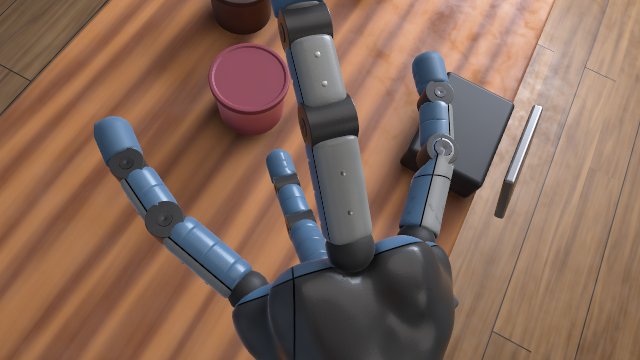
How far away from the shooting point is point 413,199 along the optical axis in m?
0.227

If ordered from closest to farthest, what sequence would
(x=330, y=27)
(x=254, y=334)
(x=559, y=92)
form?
(x=330, y=27) → (x=254, y=334) → (x=559, y=92)

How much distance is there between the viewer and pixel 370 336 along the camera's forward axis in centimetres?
16.9

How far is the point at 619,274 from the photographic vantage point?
5.308ft

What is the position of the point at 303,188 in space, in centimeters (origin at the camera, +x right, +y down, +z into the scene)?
(-2.3, 1.2, 63.0)

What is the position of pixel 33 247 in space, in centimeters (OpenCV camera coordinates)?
(-35.4, 8.3, 56.5)

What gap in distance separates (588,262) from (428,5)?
4.231 ft

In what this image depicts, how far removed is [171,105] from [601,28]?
81.61 inches

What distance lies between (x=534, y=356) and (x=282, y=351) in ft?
5.160

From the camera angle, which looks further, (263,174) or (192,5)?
(192,5)

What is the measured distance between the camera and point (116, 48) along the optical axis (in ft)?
2.220

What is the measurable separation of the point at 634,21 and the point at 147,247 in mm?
2339

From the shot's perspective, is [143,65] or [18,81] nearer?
[143,65]

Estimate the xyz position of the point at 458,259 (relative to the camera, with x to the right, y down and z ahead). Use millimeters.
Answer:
(477, 274, 1576)

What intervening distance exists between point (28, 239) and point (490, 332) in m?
1.377

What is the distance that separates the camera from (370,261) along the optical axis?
175 mm

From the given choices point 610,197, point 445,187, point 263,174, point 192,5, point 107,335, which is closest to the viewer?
point 445,187

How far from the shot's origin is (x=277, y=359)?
191 millimetres

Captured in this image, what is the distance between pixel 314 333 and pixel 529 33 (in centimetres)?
76.3

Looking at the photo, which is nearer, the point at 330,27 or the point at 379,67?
the point at 330,27

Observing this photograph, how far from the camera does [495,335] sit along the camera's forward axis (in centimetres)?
149.7

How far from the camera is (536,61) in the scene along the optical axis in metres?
1.916

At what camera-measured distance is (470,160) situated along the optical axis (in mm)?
610
